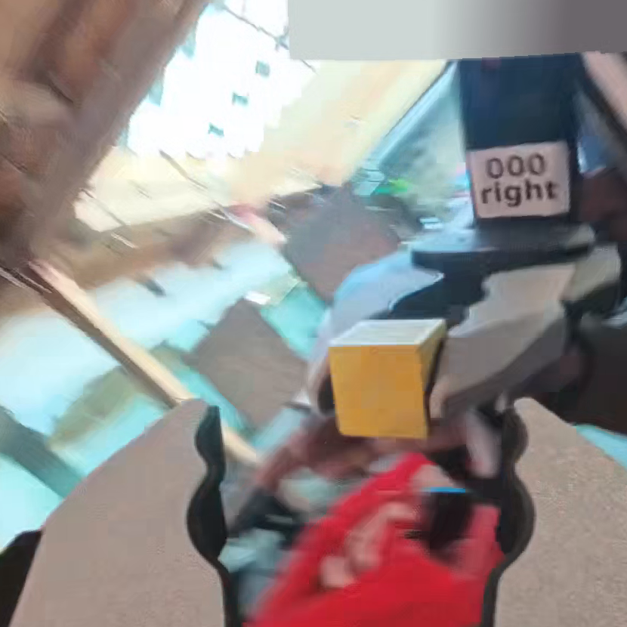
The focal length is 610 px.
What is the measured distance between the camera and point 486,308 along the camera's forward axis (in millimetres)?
176

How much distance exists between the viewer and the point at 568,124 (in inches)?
9.51

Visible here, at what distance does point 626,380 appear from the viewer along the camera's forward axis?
11.19 inches

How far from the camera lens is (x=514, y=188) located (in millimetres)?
262

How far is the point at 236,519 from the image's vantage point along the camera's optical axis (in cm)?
284.6

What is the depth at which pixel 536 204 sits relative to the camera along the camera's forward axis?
0.856 feet

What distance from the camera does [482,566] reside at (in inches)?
18.39

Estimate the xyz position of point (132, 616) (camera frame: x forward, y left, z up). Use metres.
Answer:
(0.072, 0.023, -0.038)

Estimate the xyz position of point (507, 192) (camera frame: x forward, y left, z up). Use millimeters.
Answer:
(265, -82, 48)

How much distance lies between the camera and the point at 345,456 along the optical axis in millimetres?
227

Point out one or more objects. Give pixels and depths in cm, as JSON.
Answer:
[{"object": "cube", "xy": [381, 390], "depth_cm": 15.1}, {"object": "red bin", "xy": [362, 610], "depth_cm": 50.3}]
